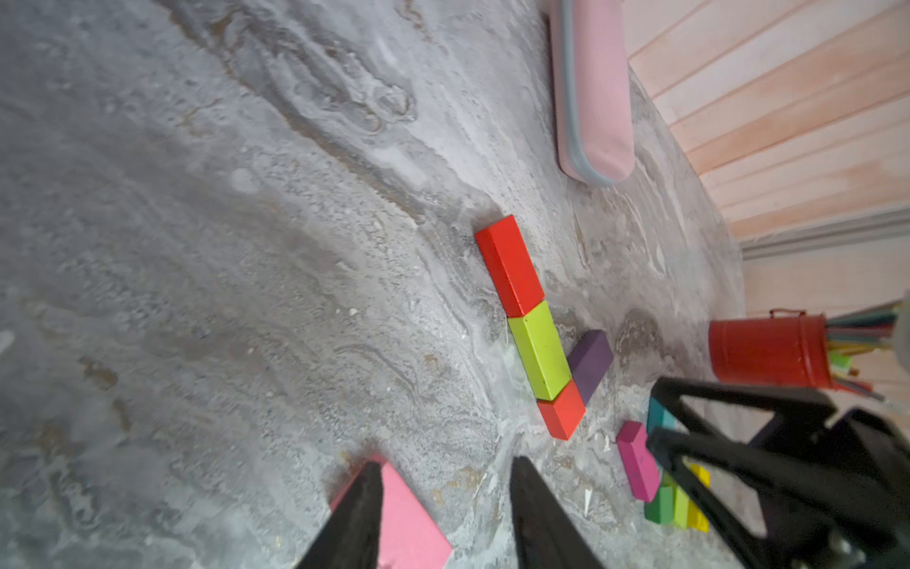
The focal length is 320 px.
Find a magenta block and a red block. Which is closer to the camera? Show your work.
Magenta block: pixel (640, 463), depth ~ 28.1 cm
Red block: pixel (500, 242), depth ~ 20.5 cm
Depths: 20.5 < 28.1
Answer: red block
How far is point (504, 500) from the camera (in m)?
0.20
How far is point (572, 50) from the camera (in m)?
0.26
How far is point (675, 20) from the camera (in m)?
0.38
